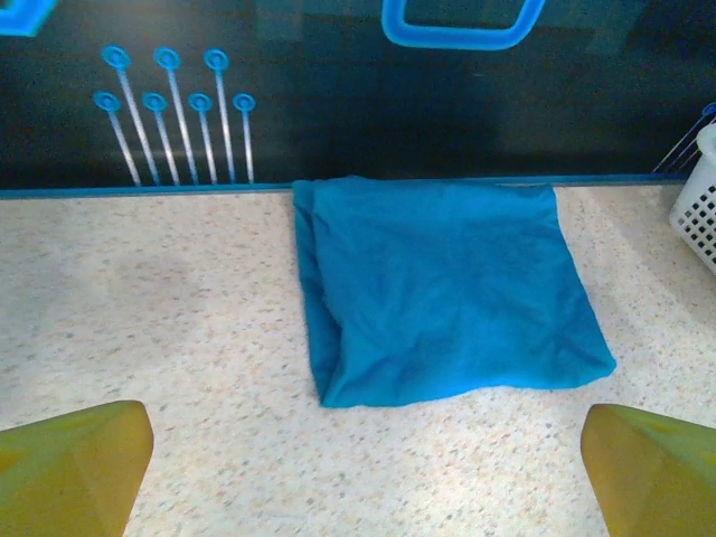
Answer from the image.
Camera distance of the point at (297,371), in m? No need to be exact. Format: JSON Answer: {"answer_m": 0.34}
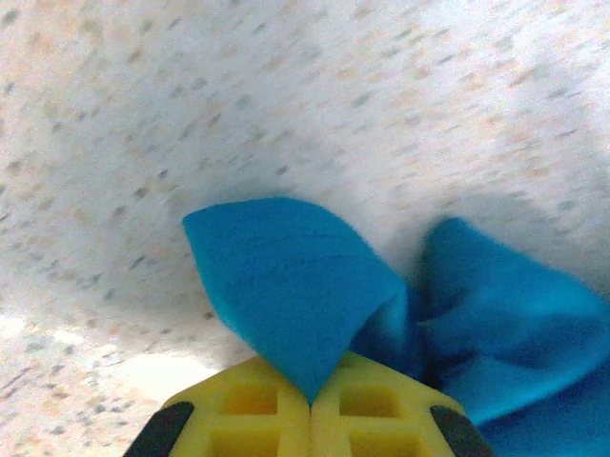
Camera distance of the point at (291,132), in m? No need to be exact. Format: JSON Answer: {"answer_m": 0.10}
